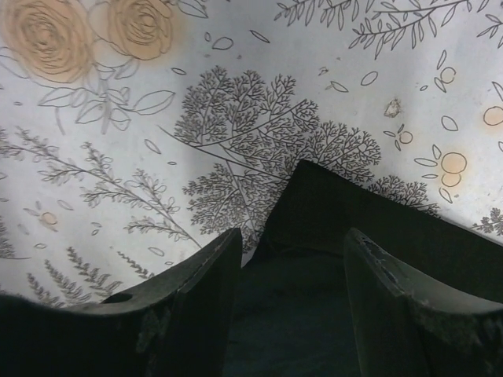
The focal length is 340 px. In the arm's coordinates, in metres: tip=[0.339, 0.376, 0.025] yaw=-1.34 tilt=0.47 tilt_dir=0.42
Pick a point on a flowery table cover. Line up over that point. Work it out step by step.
Flowery table cover: at (149, 106)
Going straight down, the gripper lands at: (294, 217)
Error right in the image: about -0.063 m
Error up in the image: about 0.052 m
Image right, in the arm's axes = (cos(yaw), sin(yaw)) = (cos(-1.34), sin(-1.34)) = (0.229, -0.973)
Image up, in the arm's axes = (-sin(yaw), cos(yaw)) = (0.973, 0.229)
Move = error right * image right + error up * image up = -0.063 * (0.229, -0.973) + 0.052 * (0.973, 0.229) = (0.036, 0.073) m
New position = tip + move = (0.339, 0.376) + (0.036, 0.073) = (0.375, 0.449) m
Length of the move = sqrt(0.036^2 + 0.073^2) = 0.081 m
Lined up before moving (within 0.02 m)? 0.081 >= 0.02, so no
